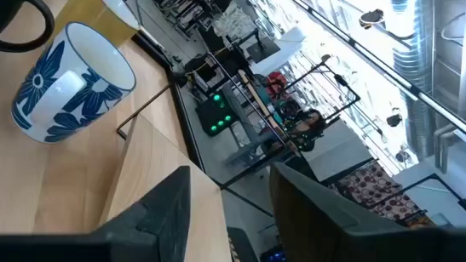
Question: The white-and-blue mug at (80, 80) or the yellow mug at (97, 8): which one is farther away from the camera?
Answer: the yellow mug

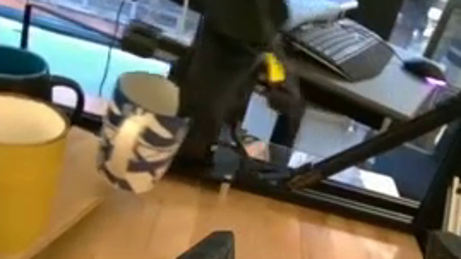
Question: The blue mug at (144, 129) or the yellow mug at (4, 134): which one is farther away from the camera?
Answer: the blue mug

